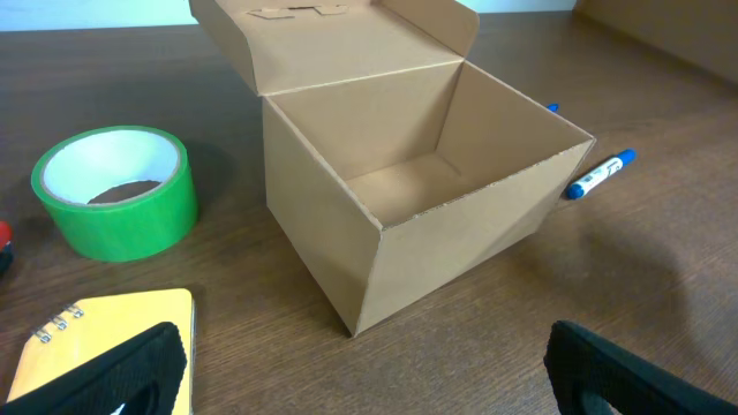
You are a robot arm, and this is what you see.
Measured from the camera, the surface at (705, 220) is 39 centimetres away.
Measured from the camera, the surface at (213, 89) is 42 centimetres away.
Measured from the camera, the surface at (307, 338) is 23 centimetres away.
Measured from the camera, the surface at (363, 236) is 18 centimetres away.
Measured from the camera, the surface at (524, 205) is 26 centimetres away.
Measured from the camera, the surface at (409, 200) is 34 centimetres away.
